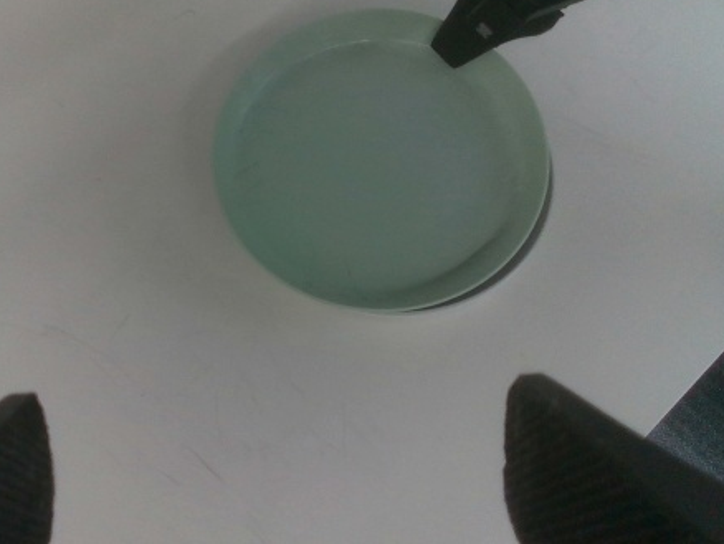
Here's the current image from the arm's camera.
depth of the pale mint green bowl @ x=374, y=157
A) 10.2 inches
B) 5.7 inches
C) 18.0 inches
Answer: C
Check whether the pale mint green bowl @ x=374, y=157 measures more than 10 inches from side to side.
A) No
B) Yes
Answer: A
